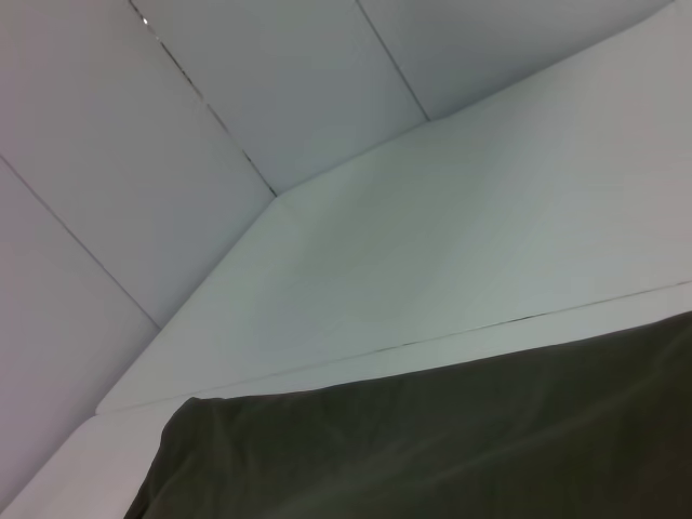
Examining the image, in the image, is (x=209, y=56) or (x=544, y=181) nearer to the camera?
(x=544, y=181)

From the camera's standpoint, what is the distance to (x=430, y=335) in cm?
55.8

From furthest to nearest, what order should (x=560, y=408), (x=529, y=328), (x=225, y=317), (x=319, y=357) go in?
(x=225, y=317) → (x=319, y=357) → (x=529, y=328) → (x=560, y=408)

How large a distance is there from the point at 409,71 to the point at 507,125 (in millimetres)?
265

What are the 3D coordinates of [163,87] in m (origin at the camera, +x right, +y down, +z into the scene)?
(-0.354, -0.327, 1.236)

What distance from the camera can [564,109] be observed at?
2.636 ft

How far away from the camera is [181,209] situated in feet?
3.954

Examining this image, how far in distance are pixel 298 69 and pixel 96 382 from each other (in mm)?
622

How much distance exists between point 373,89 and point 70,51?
51.1cm

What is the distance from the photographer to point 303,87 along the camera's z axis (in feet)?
3.888

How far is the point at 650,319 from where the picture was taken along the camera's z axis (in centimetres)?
41.6

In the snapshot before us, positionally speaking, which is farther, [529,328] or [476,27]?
[476,27]

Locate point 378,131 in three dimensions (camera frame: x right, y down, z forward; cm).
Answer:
(4.7, -23.5, 118.3)

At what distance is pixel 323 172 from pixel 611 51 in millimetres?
595

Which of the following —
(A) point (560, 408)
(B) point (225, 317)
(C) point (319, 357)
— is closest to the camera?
(A) point (560, 408)

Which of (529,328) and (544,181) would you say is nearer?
(529,328)

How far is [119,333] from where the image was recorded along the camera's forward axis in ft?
3.494

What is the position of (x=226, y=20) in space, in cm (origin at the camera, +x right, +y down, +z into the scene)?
(-22.2, -42.4, 115.9)

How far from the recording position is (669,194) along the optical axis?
519 mm

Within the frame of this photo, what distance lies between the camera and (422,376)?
20.19 inches

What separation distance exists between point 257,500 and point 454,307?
0.227m

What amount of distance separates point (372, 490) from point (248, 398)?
10.16 inches

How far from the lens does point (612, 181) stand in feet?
1.942
